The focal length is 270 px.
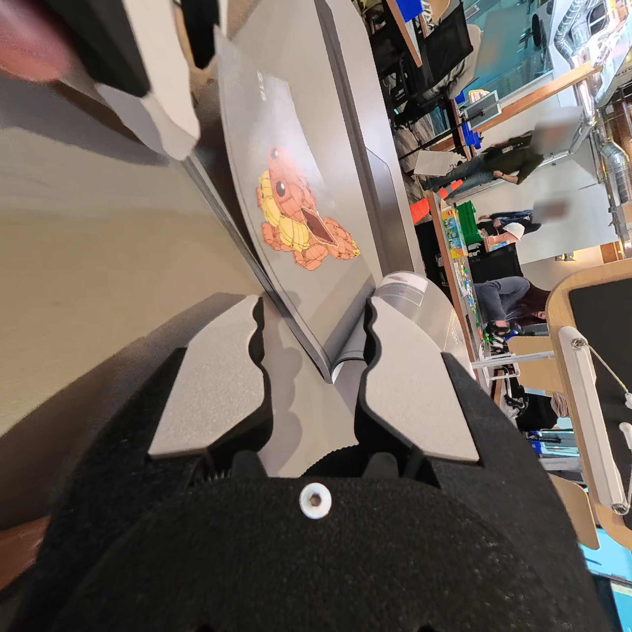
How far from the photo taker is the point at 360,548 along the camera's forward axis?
44 mm

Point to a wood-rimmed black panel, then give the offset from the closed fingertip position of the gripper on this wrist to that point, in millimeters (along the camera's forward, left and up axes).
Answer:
(598, 342), offset (151, -315, -38)

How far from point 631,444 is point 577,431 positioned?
1.72 inches

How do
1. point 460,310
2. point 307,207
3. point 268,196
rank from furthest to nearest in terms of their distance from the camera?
point 460,310 > point 307,207 > point 268,196

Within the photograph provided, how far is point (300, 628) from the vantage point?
3.7 cm

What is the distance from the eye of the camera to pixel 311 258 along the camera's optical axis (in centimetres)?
19.6

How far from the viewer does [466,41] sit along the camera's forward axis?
2443 millimetres

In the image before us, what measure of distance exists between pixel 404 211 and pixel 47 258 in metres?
0.442

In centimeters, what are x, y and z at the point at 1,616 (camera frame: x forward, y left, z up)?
(6.9, 8.2, -7.8)

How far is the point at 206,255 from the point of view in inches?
5.33

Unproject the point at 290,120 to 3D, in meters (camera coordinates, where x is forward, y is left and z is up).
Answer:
(0.210, 0.020, 0.155)

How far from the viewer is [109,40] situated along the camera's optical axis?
0.055 metres

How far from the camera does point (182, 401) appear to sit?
72 millimetres

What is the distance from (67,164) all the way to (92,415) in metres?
0.091

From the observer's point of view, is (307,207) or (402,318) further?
(307,207)

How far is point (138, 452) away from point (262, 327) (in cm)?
7.1

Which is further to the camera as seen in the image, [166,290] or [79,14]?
[166,290]

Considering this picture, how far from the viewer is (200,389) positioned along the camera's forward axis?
0.076m
